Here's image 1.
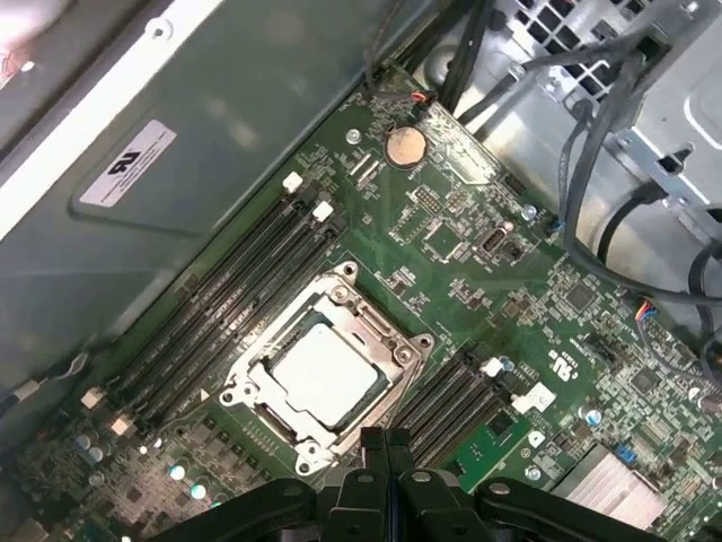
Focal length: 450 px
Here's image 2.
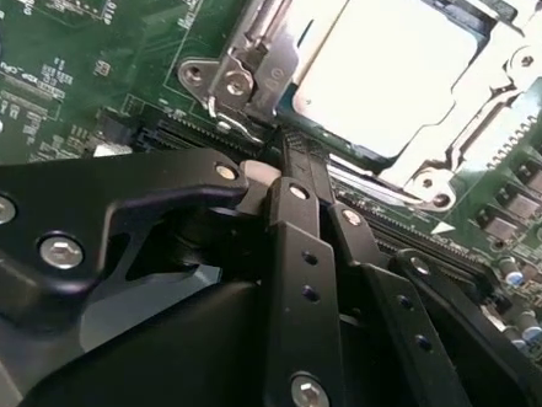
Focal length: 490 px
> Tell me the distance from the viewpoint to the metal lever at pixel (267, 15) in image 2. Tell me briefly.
The depth is 13.1 cm.
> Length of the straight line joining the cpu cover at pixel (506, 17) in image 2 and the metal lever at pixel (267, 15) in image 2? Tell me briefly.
I get 6.9 cm.
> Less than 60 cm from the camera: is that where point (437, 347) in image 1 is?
Yes.
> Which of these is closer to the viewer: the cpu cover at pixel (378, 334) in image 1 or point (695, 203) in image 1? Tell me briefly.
Point (695, 203) in image 1 is nearer.
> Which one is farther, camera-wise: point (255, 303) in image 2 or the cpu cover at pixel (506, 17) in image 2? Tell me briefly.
The cpu cover at pixel (506, 17) in image 2 lies farther out.
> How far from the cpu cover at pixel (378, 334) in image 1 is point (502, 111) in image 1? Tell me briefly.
~14.3 cm
